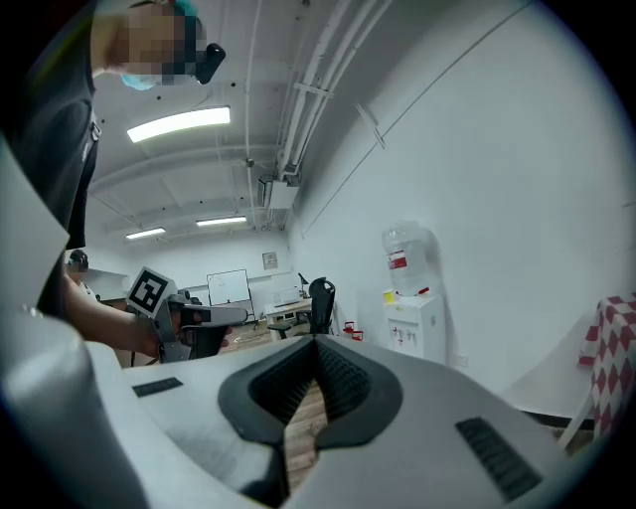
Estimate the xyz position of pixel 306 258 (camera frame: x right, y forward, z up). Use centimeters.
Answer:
(-24.4, 332.1, 1.9)

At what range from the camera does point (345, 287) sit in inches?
77.16

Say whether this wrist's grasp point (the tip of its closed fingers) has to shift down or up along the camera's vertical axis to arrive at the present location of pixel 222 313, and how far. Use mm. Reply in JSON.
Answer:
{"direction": "down", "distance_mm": 29}

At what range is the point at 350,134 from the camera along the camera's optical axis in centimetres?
136.9

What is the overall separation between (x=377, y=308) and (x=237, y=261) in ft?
13.375

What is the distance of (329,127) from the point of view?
66.06 inches

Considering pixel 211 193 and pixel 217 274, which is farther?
pixel 217 274

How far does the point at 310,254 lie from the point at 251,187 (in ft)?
6.053

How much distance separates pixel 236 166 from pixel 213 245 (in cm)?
264.4

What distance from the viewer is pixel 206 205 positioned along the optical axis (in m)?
3.088

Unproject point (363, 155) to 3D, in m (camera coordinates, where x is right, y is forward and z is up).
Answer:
(0.453, 1.279, 1.036)

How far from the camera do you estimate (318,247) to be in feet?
8.606

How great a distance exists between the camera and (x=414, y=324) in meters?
0.750

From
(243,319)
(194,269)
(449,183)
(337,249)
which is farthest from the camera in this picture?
(194,269)

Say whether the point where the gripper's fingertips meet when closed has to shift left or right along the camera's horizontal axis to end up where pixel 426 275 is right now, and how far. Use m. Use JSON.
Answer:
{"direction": "right", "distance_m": 0.674}

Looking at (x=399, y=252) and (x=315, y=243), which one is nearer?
(x=399, y=252)

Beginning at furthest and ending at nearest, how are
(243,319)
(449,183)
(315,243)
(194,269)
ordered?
1. (194,269)
2. (315,243)
3. (449,183)
4. (243,319)

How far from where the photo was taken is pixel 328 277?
94.38 inches

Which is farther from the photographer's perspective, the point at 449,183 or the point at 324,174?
the point at 324,174

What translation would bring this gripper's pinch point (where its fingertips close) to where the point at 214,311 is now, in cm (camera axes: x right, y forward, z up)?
(-15.0, 8.8, -2.5)

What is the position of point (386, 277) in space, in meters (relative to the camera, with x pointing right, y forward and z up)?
(0.618, 1.277, -0.162)

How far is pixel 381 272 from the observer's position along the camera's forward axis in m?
1.329

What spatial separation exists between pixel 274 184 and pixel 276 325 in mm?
2279

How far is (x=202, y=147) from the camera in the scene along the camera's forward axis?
1.682 metres

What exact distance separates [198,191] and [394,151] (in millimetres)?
3613

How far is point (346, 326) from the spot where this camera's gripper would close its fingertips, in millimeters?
1616

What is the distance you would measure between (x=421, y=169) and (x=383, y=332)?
1.455 meters
